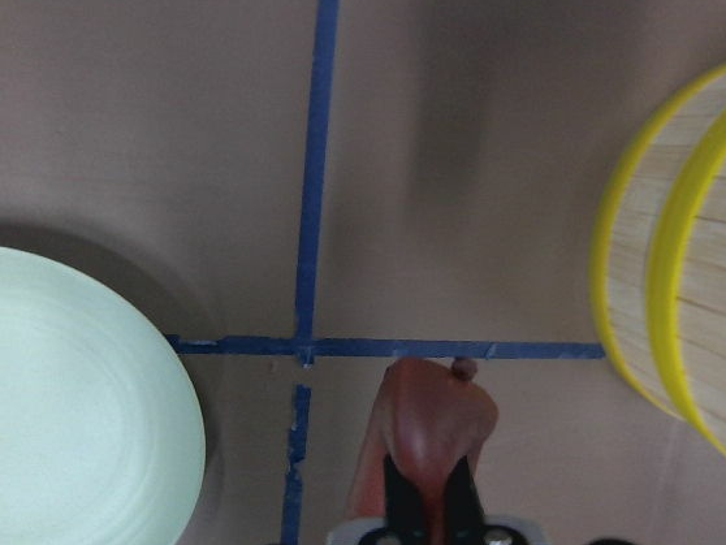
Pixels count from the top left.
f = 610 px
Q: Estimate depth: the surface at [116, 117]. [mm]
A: It's about 287 millimetres away.
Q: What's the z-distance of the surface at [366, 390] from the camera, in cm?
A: Its depth is about 34.1 centimetres.
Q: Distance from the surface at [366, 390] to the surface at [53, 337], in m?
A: 0.161 metres
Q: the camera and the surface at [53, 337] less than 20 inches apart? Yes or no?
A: Yes.
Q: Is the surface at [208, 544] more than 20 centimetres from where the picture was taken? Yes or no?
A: Yes.
